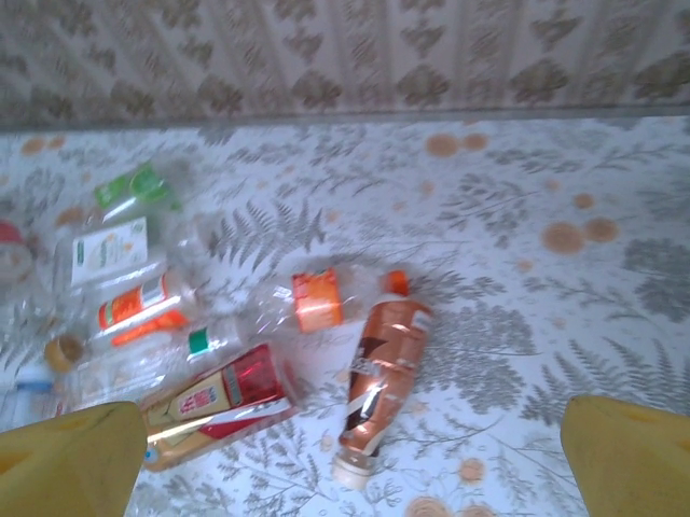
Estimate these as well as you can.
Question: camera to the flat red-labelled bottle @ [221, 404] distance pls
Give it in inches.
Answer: 13.9 inches

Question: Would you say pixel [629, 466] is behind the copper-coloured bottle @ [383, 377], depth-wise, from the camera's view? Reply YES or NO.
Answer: NO

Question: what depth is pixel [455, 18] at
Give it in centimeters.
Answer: 45.8 centimeters

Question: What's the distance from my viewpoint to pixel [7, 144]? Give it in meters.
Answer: 0.653 meters

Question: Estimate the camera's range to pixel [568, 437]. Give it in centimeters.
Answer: 9.2 centimeters

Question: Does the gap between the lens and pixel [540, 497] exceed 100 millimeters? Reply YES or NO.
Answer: YES

